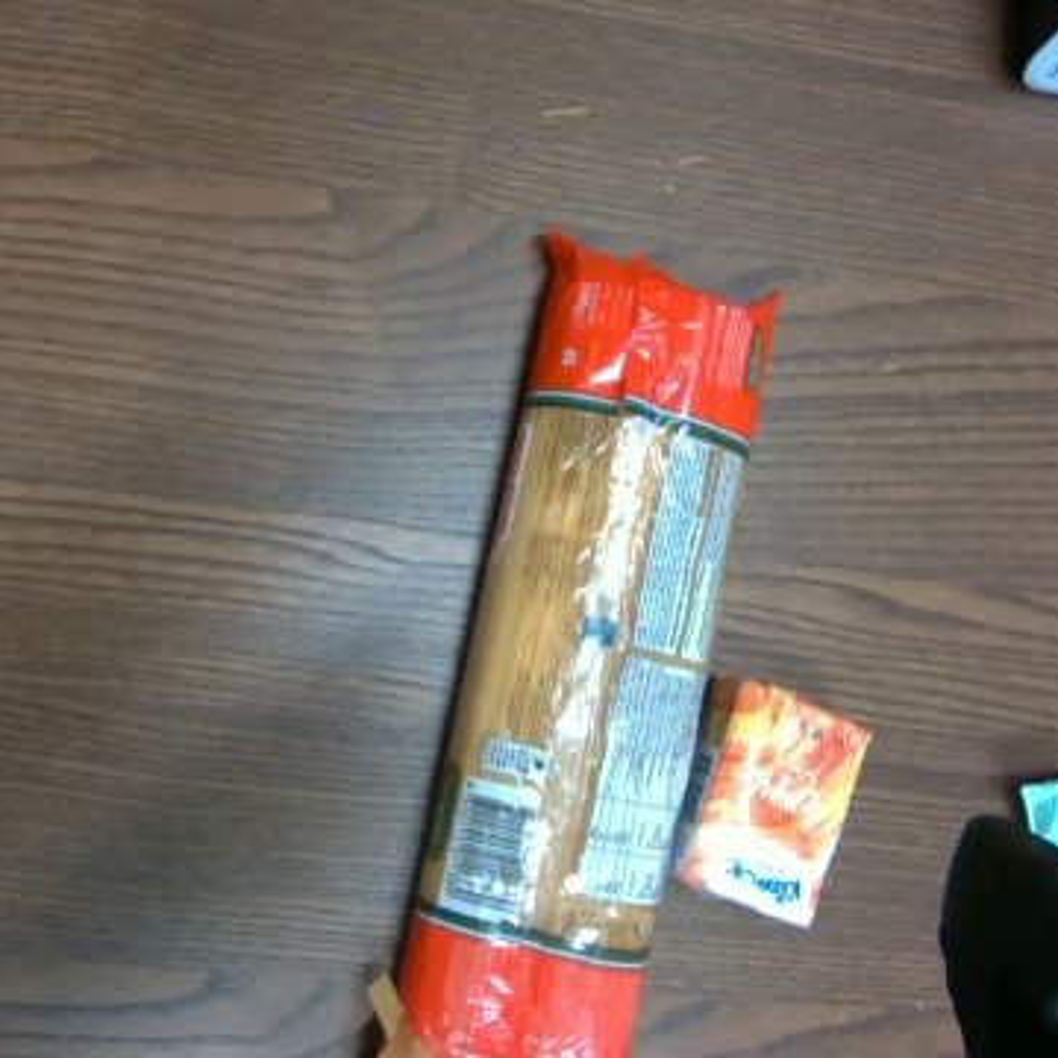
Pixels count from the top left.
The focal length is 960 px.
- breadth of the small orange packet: 6cm
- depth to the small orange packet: 33cm
